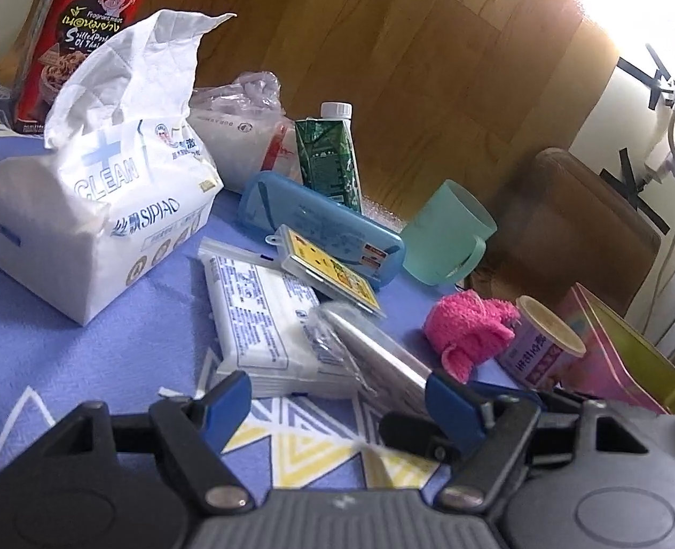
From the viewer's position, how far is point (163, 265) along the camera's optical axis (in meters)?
0.221

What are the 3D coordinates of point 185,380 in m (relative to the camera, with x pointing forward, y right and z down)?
(0.163, -0.068, 0.046)

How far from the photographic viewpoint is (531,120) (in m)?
0.456

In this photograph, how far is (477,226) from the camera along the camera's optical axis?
0.394 m

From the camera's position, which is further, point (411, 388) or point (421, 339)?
point (421, 339)

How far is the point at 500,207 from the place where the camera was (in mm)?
505

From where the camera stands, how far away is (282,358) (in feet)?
0.604

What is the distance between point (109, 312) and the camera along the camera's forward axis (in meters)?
0.167

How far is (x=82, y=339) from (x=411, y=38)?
44.5cm

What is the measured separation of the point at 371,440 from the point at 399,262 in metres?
0.184

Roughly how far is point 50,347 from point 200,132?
0.863 feet

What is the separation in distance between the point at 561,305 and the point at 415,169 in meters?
0.283

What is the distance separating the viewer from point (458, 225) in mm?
397

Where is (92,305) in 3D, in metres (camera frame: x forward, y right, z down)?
(0.150, -0.107, 0.013)

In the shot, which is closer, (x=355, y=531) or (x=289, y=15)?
(x=355, y=531)

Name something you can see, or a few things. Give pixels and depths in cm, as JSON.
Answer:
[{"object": "plastic bag", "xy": [238, 132], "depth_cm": 35.1}, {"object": "flat wipes pack", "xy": [260, 325], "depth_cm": 19.9}, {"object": "red box", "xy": [84, 31], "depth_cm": 25.0}, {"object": "pink fuzzy cloth", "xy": [473, 335], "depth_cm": 27.1}, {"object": "pink open tin", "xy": [618, 368], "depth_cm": 27.2}, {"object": "white tissue pack", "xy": [89, 218], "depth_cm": 13.4}]

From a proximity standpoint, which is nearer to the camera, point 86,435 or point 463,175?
point 86,435

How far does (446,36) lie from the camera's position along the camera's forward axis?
40.1 centimetres
